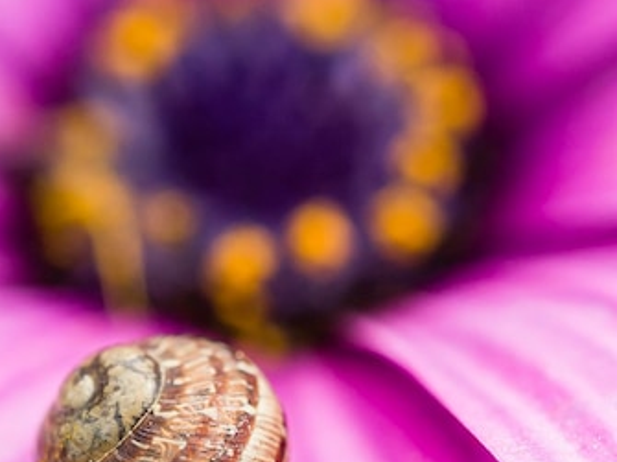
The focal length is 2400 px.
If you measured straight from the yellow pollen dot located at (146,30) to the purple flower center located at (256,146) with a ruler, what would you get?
8 mm
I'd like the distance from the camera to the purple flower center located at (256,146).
88 mm
